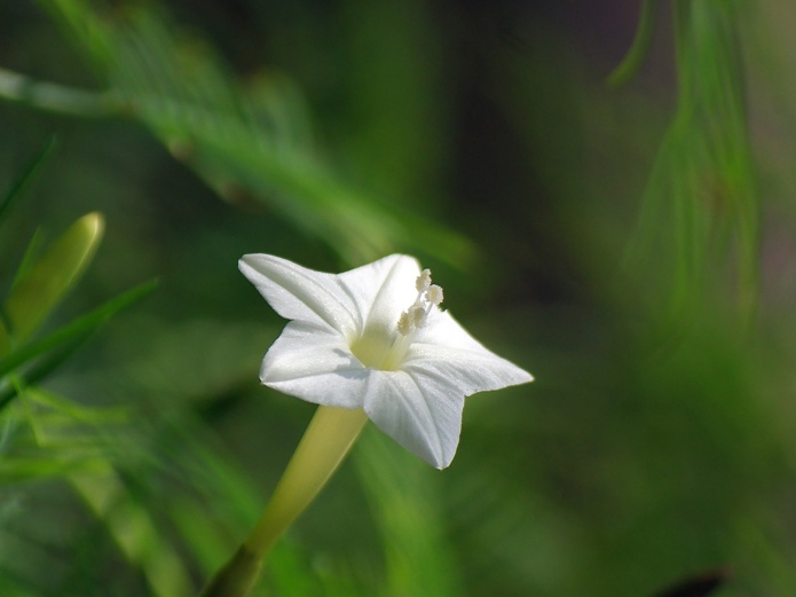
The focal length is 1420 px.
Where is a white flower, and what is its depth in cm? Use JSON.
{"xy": [376, 347], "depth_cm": 11.0}
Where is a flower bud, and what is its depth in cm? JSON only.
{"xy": [46, 284], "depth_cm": 11.0}
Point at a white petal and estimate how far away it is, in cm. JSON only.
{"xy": [302, 292], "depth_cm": 10.4}
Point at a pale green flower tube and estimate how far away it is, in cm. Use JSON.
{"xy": [284, 505], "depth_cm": 10.7}
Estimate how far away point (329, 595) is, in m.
0.145
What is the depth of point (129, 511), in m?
0.148
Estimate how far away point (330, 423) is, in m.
0.106
